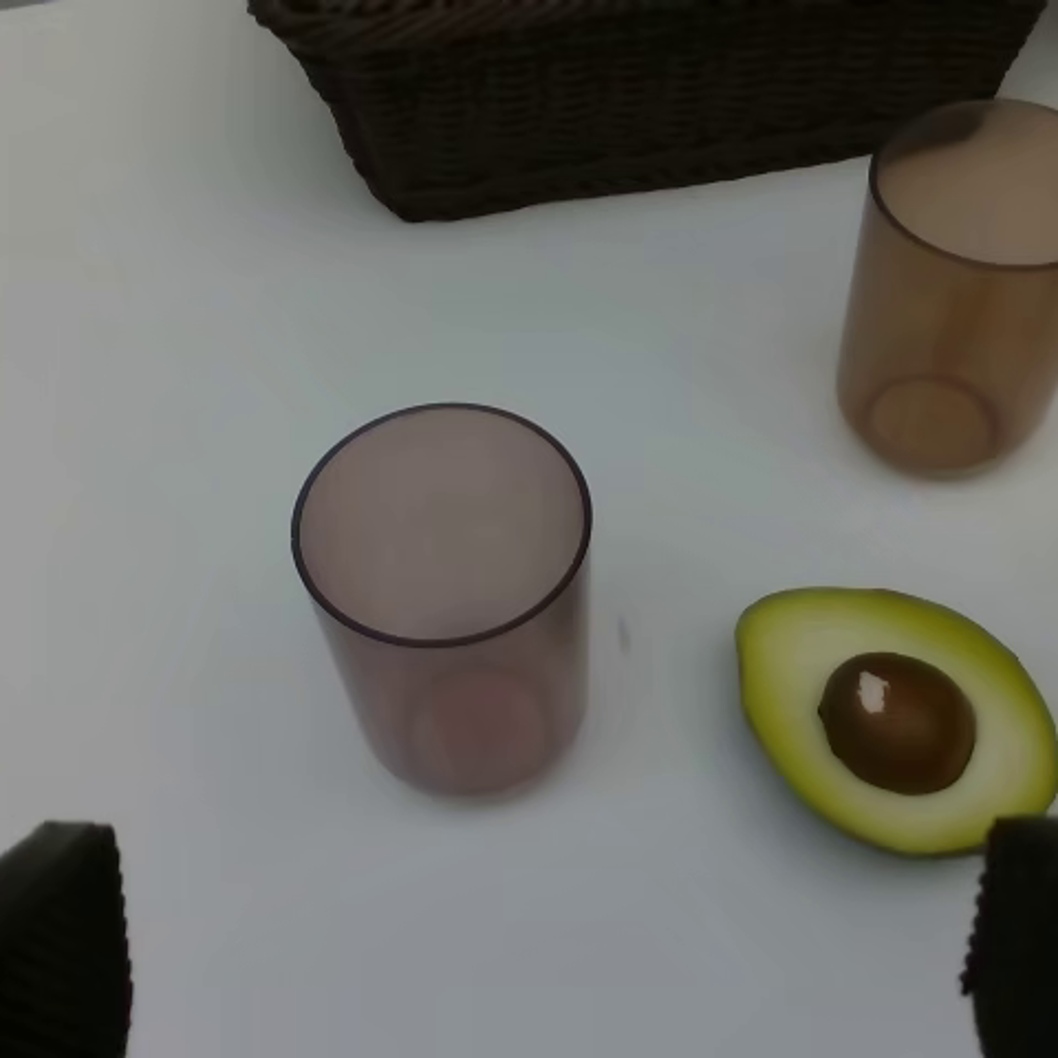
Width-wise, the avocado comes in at 7.6 centimeters.
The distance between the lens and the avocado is 34.0 centimeters.
